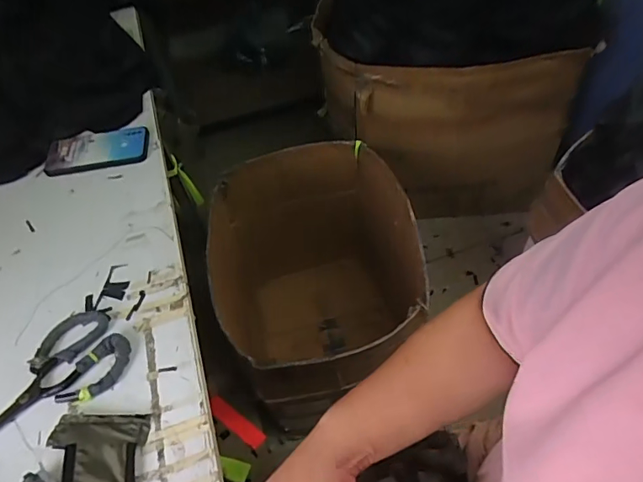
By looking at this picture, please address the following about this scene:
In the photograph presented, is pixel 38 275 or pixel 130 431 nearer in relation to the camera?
pixel 130 431

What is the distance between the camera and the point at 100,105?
2.714ft

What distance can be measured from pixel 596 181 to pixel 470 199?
0.581 m

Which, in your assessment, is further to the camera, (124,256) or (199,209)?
(199,209)

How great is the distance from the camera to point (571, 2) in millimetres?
1092

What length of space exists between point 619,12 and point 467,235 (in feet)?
2.289

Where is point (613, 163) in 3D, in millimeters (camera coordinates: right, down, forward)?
(555, -146, 901)

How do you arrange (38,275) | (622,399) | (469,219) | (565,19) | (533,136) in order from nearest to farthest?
(622,399)
(38,275)
(565,19)
(533,136)
(469,219)

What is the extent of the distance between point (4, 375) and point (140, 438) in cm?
19.5

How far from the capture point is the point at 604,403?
25.3cm

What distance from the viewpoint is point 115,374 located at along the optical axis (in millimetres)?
552

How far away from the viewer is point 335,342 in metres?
1.325

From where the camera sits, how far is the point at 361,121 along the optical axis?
1231mm

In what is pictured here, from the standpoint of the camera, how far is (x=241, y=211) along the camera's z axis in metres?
1.163

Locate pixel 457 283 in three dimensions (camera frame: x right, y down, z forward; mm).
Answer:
(414, 130, 1449)

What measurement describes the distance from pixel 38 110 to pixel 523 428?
87.3 cm

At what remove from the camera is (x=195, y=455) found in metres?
0.500

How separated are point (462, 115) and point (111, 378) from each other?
98.6 centimetres

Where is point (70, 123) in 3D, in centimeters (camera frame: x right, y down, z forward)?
(-44.5, -20.8, 84.2)

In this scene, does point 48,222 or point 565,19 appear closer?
point 48,222

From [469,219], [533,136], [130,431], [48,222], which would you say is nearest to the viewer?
[130,431]

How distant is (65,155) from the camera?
2.473ft

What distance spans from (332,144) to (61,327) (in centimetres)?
71.6
